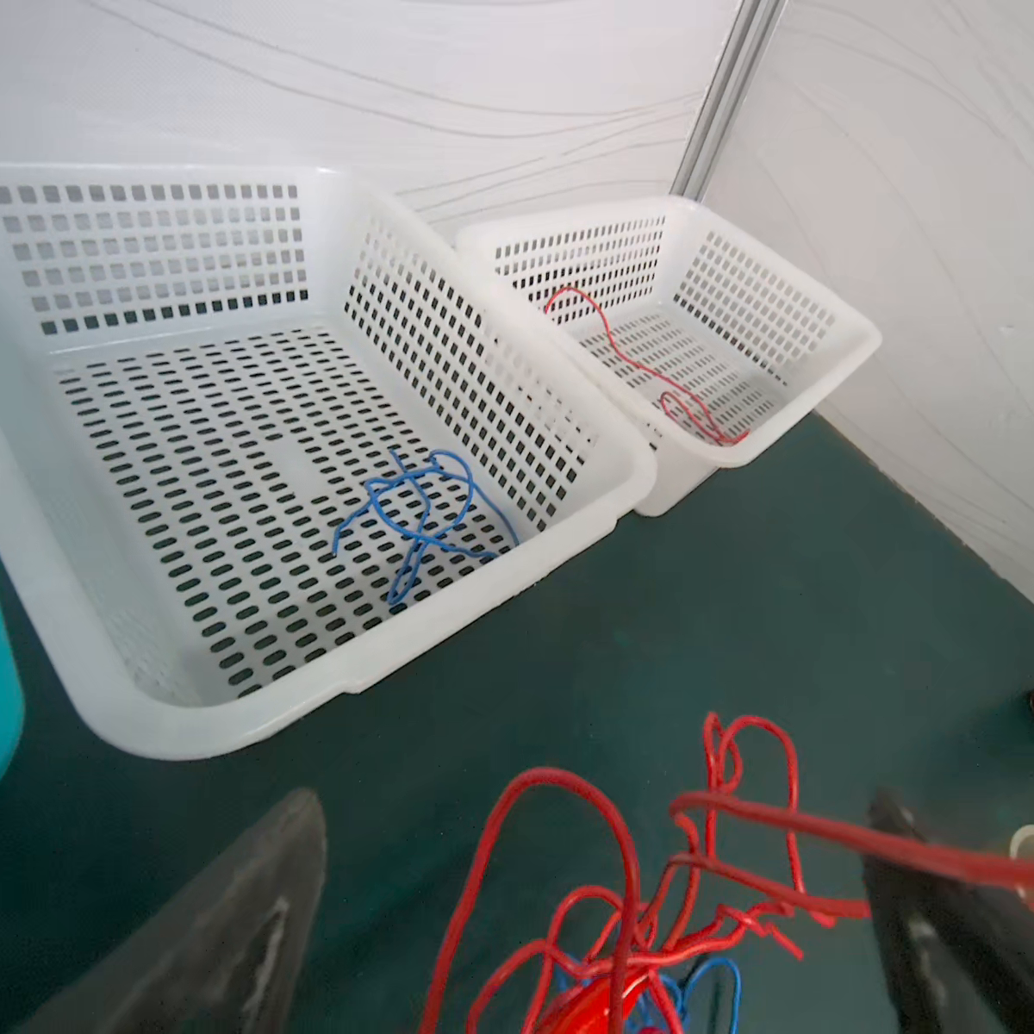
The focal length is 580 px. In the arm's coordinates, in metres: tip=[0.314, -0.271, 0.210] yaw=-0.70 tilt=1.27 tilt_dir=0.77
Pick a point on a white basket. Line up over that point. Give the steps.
White basket: pixel (172, 450)
Where the gripper would land: (428, 1004)
Error right in the picture: about -0.192 m
Error up in the picture: about 0.231 m
Picture right, in the arm's axes = (cos(yaw), sin(yaw)) = (cos(-0.70), sin(-0.70)) = (0.765, -0.644)
Picture up, in the arm's axes = (-sin(yaw), cos(yaw)) = (0.644, 0.765)
Move = error right * picture right + error up * picture up = -0.192 * (0.765, -0.644) + 0.231 * (0.644, 0.765) = (0.002, 0.300) m
New position = tip + move = (0.314, -0.271) + (0.002, 0.300) = (0.316, 0.029) m
Length of the move = sqrt(0.002^2 + 0.300^2) = 0.300 m
Lined up already (within 0.02 m)? 0.300 >= 0.02, so no
